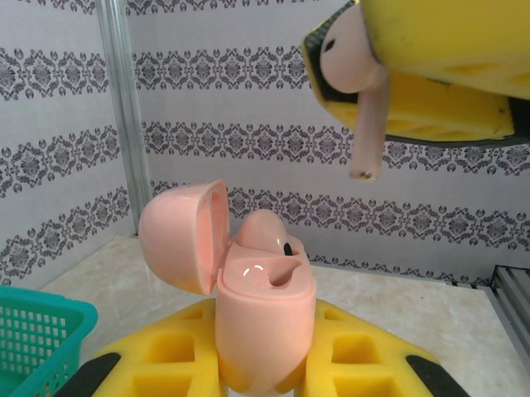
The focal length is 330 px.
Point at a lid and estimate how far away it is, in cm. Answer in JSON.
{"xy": [185, 222], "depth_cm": 6.1}
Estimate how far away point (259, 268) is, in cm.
7.2
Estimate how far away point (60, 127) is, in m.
0.55
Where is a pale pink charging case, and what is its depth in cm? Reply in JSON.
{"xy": [266, 301], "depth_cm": 5.7}
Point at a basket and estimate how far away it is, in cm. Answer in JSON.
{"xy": [45, 326], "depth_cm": 35.3}
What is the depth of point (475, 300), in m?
0.49
